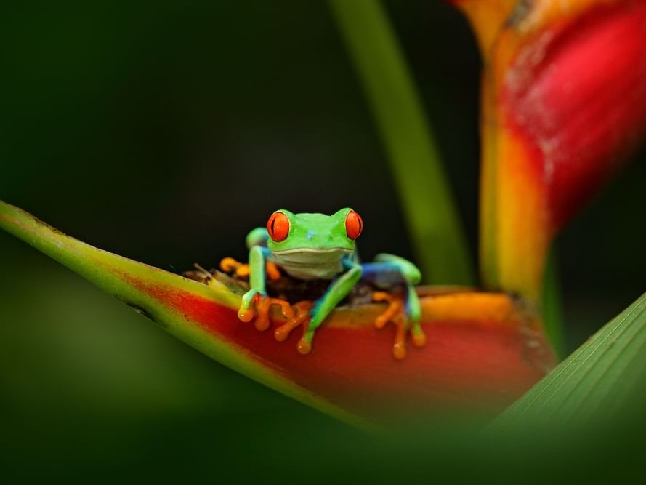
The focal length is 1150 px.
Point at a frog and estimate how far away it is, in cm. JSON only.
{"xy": [330, 265], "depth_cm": 25.6}
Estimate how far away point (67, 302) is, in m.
0.303
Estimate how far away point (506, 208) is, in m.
0.265
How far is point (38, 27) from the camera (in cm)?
29.8
